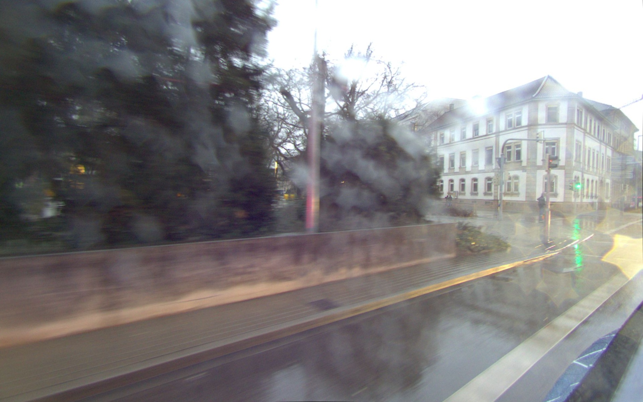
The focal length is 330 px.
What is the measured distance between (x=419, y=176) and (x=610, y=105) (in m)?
62.3

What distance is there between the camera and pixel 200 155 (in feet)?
18.8

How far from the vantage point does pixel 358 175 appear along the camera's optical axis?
812 centimetres

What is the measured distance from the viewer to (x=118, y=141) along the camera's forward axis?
17.1 feet

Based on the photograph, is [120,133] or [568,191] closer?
[120,133]

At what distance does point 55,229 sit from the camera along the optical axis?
5159 millimetres

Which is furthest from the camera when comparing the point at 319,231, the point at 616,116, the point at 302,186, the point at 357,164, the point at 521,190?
the point at 616,116

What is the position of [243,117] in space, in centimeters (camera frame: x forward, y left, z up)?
(684, 152, 157)

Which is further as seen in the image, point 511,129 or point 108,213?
point 511,129

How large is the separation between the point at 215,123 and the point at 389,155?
392 cm

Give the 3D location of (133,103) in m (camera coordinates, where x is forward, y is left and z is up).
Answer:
(5.24, 2.90, 1.42)

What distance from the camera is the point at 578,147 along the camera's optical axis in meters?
36.5

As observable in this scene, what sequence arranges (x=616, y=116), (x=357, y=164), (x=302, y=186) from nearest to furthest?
(x=357, y=164), (x=302, y=186), (x=616, y=116)

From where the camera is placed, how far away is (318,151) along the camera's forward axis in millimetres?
8592

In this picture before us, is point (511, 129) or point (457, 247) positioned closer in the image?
point (457, 247)

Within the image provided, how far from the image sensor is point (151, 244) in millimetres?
5475

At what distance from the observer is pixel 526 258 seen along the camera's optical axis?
8.45 meters

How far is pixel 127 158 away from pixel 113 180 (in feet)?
1.24

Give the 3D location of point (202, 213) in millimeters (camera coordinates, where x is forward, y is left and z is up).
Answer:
(6467, 2235, -313)

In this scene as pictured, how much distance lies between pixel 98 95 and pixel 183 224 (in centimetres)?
227

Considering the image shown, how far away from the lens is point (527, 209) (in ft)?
123

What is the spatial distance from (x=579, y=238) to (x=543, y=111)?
29691mm

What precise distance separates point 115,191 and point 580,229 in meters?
19.8
